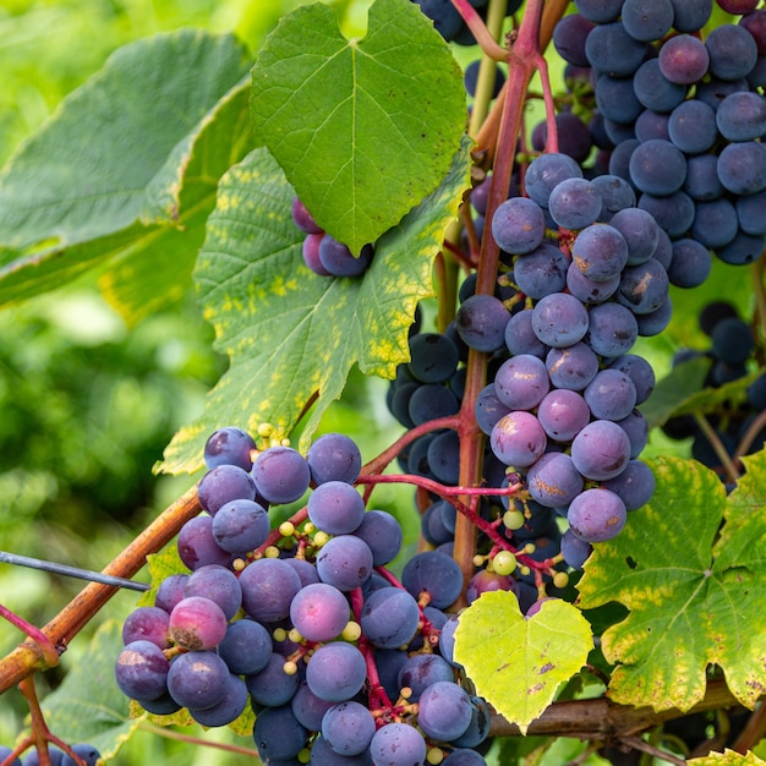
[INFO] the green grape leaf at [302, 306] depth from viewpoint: 46.6 cm
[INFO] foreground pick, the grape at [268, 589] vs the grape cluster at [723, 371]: the grape
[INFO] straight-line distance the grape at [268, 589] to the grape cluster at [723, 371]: 25.9 cm
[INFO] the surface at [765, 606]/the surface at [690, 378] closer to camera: the surface at [765, 606]
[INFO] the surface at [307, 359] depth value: 45.7 cm
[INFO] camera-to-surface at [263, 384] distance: 46.2 cm
